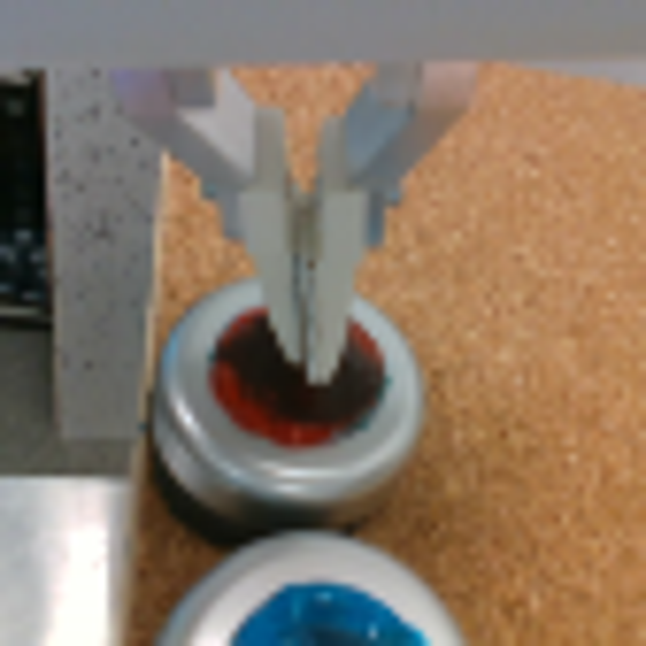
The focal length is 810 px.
**So how far is the surface at (65, 342) from the blue button located at (319, 611)?**
105.3cm

**Range to the surface at (303, 457)?**
19.0cm

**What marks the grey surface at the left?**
It is speckled with small dark spots.

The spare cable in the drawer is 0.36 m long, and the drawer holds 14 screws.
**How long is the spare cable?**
0.36 m

**Camera-to-blue button located at (319, 611) range?**
15.9cm

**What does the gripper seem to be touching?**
the top of the red button

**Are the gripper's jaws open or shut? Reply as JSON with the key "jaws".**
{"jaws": "shut"}

